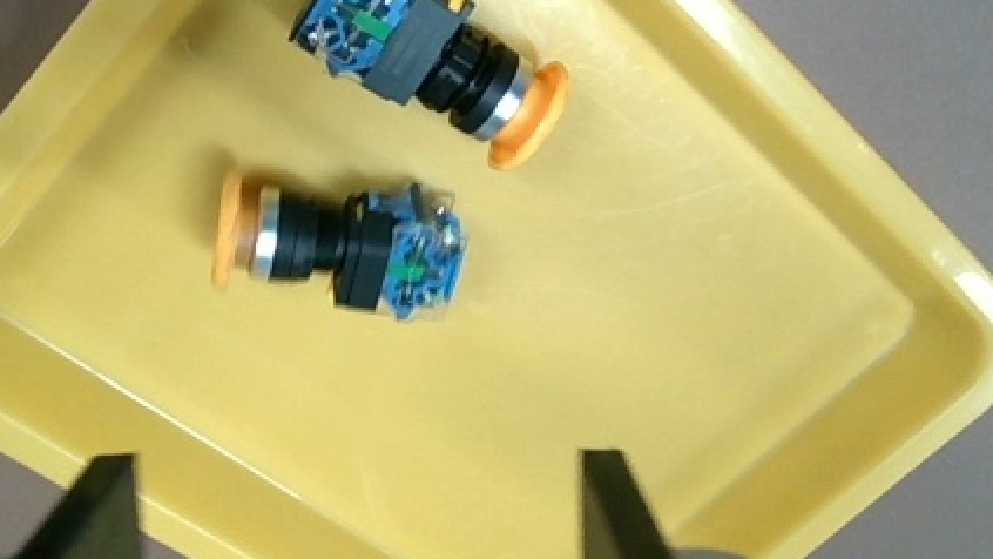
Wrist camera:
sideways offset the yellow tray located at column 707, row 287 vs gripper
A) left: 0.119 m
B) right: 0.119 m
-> B
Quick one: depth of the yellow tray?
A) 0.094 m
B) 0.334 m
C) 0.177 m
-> B
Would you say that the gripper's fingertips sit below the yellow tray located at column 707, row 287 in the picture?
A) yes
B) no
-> A
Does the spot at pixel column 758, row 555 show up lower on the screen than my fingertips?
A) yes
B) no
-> A
